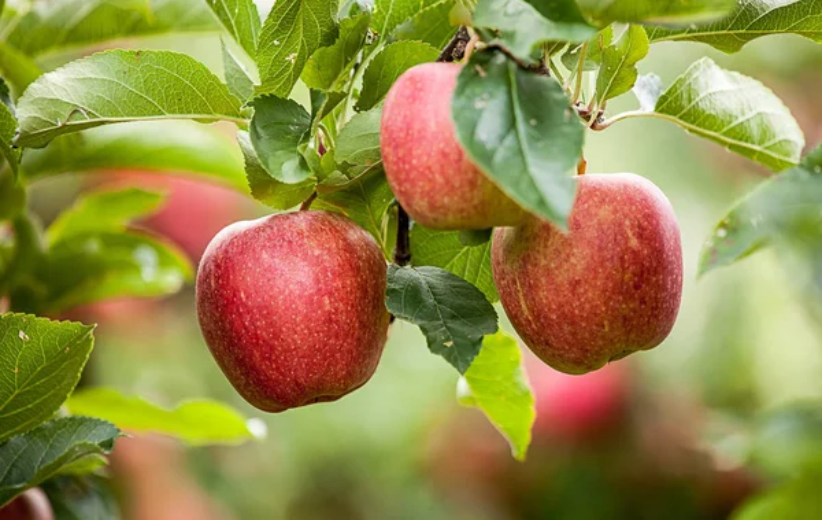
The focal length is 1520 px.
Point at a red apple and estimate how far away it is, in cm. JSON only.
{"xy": [593, 275], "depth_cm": 58.3}
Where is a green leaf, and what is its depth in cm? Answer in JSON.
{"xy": [126, 87], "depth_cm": 60.0}
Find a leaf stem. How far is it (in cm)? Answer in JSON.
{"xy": [621, 117], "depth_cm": 61.3}
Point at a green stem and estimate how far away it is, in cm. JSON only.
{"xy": [580, 73], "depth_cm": 58.3}
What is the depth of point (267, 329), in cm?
59.3
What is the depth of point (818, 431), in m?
0.81
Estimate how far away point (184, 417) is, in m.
0.84
